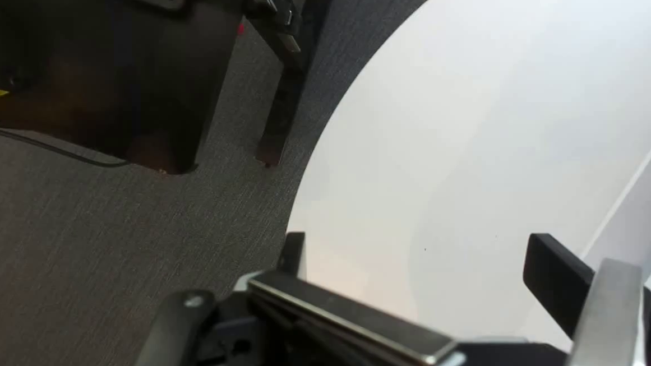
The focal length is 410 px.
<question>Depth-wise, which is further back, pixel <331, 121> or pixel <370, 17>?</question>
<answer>Pixel <370, 17> is farther.</answer>
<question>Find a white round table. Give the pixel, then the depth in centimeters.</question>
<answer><405, 170>, 45.6 cm</answer>
